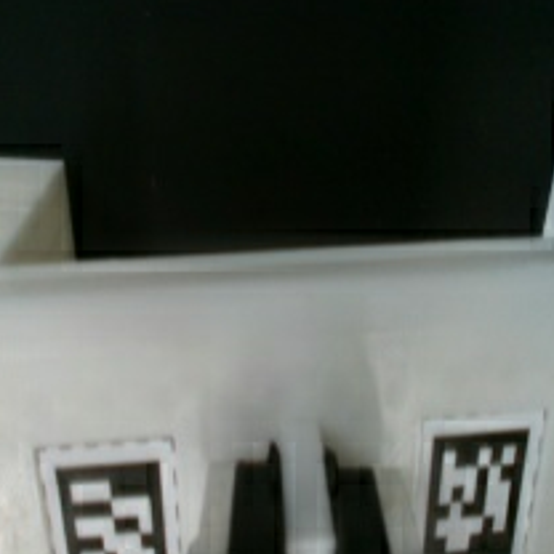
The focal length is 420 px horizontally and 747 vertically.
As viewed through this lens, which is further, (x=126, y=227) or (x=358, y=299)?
(x=126, y=227)

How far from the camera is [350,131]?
0.127 metres

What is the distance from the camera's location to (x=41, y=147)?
0.125m

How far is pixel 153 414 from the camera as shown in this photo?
0.107 metres

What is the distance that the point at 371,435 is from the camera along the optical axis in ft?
0.367

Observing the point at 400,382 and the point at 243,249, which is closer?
the point at 400,382

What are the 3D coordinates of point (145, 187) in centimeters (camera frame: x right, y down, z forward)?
(-4.1, -1.5, 12.9)

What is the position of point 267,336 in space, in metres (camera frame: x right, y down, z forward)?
(-0.002, 0.008, 0.104)

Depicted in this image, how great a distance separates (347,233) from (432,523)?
0.054 m

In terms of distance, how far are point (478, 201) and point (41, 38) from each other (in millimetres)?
133

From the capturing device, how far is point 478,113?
0.126 meters

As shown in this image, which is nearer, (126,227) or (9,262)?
(9,262)

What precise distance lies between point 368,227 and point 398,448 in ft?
0.136

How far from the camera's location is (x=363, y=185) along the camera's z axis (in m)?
0.132

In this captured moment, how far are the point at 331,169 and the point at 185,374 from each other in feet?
0.187

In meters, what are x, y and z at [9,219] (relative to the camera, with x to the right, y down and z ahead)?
(-0.067, -0.008, 0.105)

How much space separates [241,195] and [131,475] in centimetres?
5.5

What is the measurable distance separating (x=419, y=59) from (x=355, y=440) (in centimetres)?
6.4

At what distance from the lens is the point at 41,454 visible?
0.356 ft

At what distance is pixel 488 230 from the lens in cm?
13.6

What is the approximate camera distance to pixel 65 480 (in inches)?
4.36
